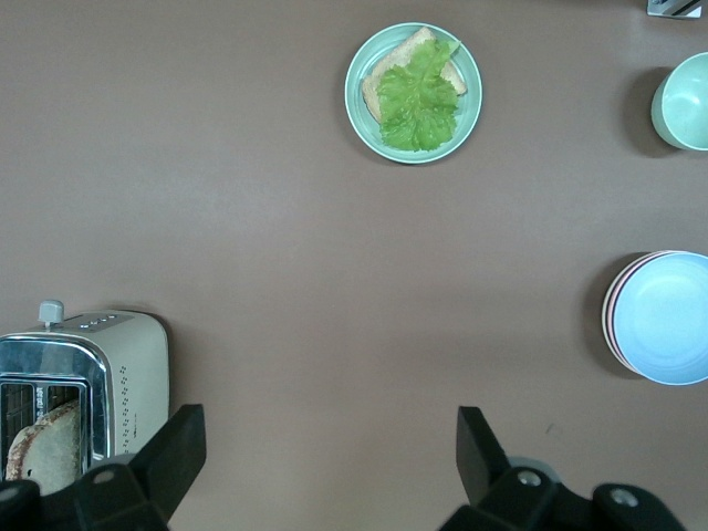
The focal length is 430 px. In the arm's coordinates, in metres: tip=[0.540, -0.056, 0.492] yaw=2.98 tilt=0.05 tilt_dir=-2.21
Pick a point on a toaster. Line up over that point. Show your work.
Toaster: at (102, 360)
Where the gripper would land: (343, 297)
Gap right in the picture ≈ -0.274 m
Gap up in the picture ≈ -0.048 m
Picture right, in the arm's axes = (cos(yaw), sin(yaw)) = (cos(2.98), sin(2.98)) = (-0.987, 0.161)
Picture up, in the arm's axes = (-sin(yaw), cos(yaw)) = (-0.161, -0.987)
Move = gap right × picture right + gap up × picture up = -0.274 × (-0.987, 0.161) + (-0.048) × (-0.161, -0.987) = (0.278, 0.003) m
Goal = tip + move = (0.540, -0.056) + (0.278, 0.003) = (0.818, -0.053) m
Length of the move = √(0.278² + 0.003²) = 0.278 m
Lined up before moving (within 0.02 m)? 0.278 ≥ 0.02, so no
